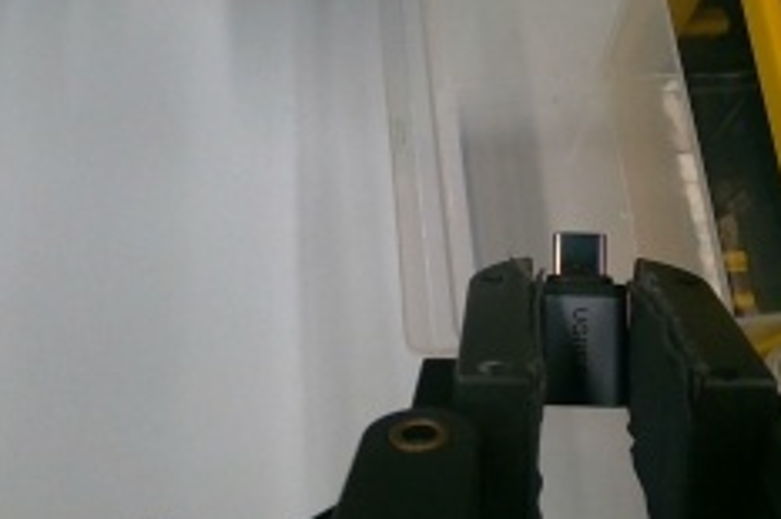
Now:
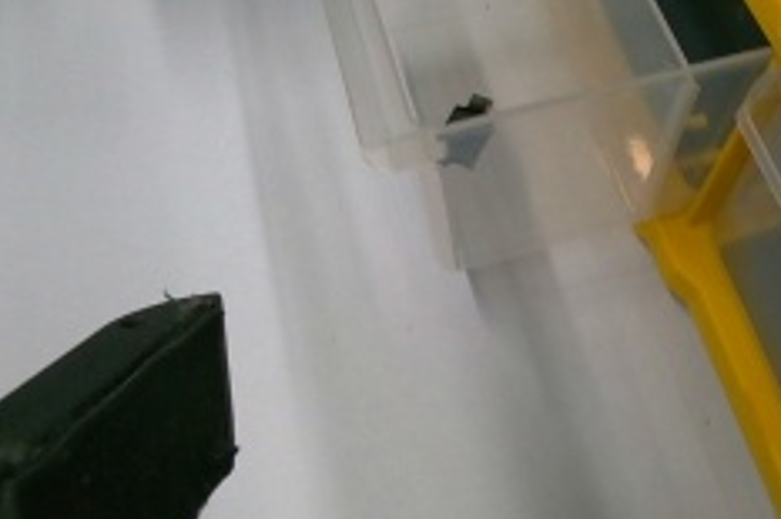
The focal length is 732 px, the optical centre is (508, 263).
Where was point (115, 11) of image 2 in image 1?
[187, 18]
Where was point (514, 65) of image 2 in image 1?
[571, 148]
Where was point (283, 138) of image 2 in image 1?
[333, 190]
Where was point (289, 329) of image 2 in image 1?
[312, 392]
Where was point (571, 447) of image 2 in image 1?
out of view
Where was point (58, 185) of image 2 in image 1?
[113, 203]
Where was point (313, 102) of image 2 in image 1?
[368, 155]
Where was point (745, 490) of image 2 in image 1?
out of view
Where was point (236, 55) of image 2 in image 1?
[300, 88]
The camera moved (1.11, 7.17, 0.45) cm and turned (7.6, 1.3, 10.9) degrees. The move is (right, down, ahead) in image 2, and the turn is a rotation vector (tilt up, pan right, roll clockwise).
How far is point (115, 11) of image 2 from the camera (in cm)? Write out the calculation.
Match in image 1: (187, 18)
Lens distortion: small
With the camera's turn undone = (187, 18) rotated by (-7.6, -1.3, -10.9) degrees = (146, 184)
Parallax in y = 184 - 11 = 173 px
Pixels from centre = 184 - 263 = -79 px
Depth = (focal length * move down - pixels from centre * move ahead) / parallax = (732 * 7.17 - (-79) * 0.45) / 173 = (5248.44 - (-35.55)) / 173 = 5283.99 / 173 = 30.5 cm
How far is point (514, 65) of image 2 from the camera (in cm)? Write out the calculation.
Match in image 1: (571, 148)
Lens distortion: small
With the camera's turn undone = (571, 148) rotated by (-7.6, -1.3, -10.9) degrees = (540, 237)
Parallax in y = 237 - 65 = 172 px
Pixels from centre = 237 - 263 = -26 px
Depth = (focal length * move down - pixels from centre * move ahead) / parallax = (732 * 7.17 - (-26) * 0.45) / 172 = (5248.44 - (-11.7)) / 172 = 5260.14 / 172 = 30.6 cm
